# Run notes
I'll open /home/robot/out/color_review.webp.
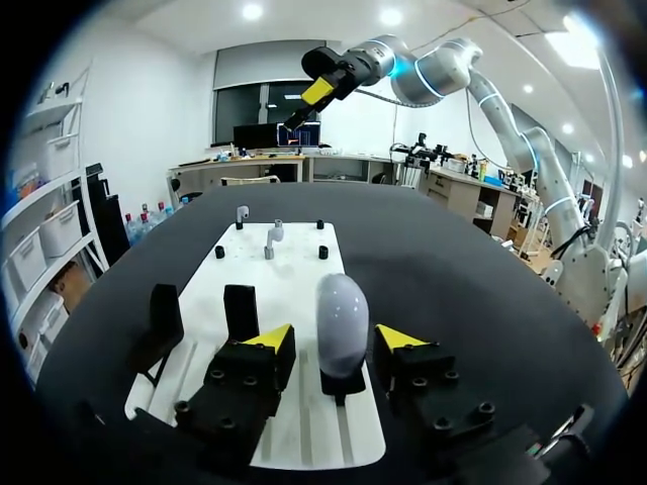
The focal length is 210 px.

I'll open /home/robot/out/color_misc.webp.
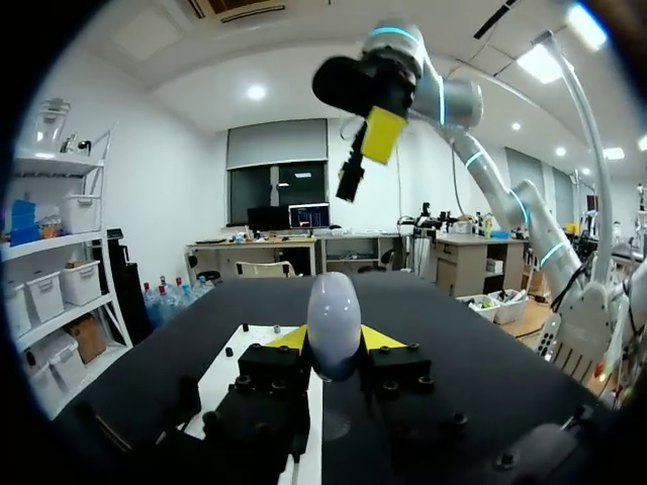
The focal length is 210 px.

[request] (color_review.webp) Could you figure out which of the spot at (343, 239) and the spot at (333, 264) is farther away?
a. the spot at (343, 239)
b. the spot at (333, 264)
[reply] a. the spot at (343, 239)
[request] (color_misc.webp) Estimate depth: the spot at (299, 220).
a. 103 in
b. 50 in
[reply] a. 103 in
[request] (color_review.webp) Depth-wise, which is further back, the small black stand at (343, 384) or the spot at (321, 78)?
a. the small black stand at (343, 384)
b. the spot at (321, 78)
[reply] b. the spot at (321, 78)
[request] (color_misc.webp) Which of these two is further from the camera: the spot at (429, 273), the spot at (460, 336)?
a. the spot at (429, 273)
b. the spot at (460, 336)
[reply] a. the spot at (429, 273)
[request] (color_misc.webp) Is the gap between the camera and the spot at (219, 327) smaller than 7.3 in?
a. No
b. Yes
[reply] a. No
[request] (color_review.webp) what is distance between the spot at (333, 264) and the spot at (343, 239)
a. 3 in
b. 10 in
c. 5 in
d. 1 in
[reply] a. 3 in
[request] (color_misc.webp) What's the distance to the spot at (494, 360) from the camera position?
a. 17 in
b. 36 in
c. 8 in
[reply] c. 8 in
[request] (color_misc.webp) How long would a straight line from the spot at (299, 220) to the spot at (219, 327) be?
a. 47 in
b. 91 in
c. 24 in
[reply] b. 91 in
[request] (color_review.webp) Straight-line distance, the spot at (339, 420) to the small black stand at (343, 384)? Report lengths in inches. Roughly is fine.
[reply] 1 in
